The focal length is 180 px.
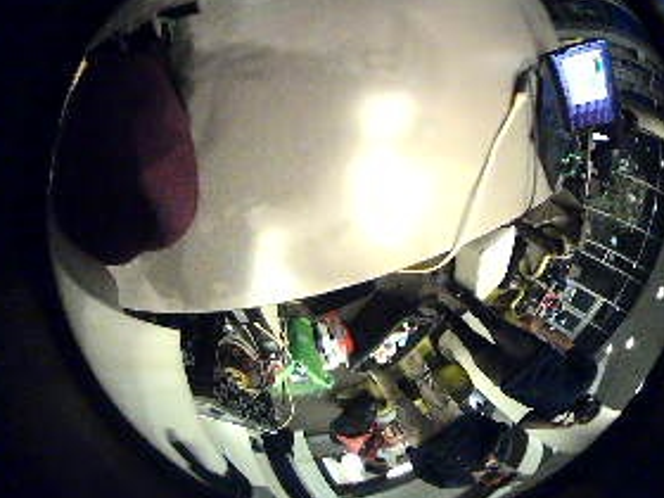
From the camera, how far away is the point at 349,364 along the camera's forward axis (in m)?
1.064

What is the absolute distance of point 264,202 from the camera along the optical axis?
4.79 inches

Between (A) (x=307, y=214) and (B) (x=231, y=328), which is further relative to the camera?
(B) (x=231, y=328)

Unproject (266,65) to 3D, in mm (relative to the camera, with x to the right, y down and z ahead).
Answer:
(-51, -112, 74)

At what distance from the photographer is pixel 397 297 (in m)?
1.246

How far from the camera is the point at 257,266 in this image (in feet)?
0.475

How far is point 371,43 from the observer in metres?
0.073

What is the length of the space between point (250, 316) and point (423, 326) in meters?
1.107

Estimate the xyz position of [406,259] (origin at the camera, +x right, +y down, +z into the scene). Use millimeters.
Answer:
(79, 14, 184)

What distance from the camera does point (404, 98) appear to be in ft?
0.330

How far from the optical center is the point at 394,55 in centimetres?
8.0

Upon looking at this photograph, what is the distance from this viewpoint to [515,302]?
147.3cm

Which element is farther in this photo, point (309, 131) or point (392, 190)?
point (392, 190)

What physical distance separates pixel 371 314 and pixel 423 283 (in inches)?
18.79

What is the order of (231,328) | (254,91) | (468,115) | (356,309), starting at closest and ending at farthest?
(254,91), (468,115), (231,328), (356,309)

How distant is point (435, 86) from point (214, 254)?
0.236 metres

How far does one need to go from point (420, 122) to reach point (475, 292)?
57.69 inches

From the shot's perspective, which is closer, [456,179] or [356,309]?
[456,179]

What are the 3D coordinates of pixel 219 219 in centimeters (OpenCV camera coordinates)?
(-8.2, -1.7, 12.0)

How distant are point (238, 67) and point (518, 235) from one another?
282.3cm

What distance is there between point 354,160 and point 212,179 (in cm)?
10.3

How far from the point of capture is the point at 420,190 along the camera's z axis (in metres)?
0.147

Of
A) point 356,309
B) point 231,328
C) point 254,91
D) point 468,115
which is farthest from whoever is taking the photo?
point 356,309
